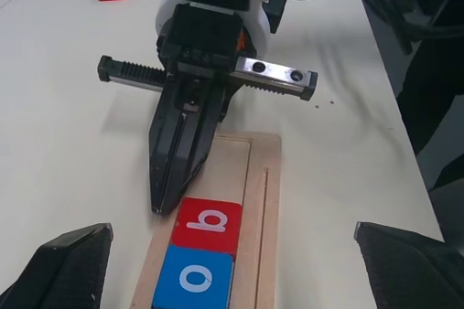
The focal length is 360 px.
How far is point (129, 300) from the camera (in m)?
0.172
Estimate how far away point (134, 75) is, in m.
0.213
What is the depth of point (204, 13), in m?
0.187
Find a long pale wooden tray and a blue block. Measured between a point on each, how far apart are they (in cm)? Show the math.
Long pale wooden tray: at (240, 173), depth ≈ 20.7 cm
Blue block: at (193, 286), depth ≈ 15.2 cm
Offset in the image plane ≈ 5.8 cm
Depth offset = 20.7 - 15.2 = 5.5 cm
Distance = sqrt(offset in the image plane^2 + depth offset^2) = sqrt(5.8^2 + 5.5^2) = 8.0 cm
